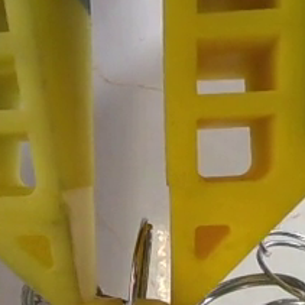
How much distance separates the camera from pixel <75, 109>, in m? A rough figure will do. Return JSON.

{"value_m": 0.10}

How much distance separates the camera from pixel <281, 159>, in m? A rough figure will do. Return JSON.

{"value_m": 0.08}

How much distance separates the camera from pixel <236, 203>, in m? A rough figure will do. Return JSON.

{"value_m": 0.08}

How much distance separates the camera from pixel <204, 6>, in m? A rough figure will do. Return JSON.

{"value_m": 0.09}

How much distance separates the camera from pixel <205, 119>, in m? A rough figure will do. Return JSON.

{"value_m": 0.08}

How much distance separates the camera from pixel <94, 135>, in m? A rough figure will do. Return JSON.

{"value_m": 0.42}

